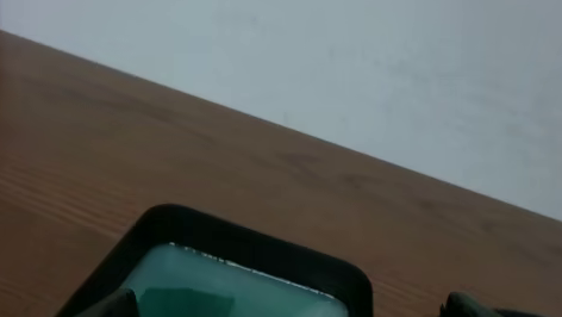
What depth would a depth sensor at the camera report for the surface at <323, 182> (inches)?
19.8

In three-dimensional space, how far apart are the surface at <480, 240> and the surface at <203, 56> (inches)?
18.6

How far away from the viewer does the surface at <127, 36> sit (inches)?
23.9

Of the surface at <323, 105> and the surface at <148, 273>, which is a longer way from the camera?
surface at <323, 105>

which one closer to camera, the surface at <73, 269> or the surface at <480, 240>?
surface at <73, 269>

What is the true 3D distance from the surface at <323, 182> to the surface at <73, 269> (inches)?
12.0

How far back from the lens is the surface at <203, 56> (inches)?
23.7

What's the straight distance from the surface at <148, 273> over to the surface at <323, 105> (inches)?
15.3

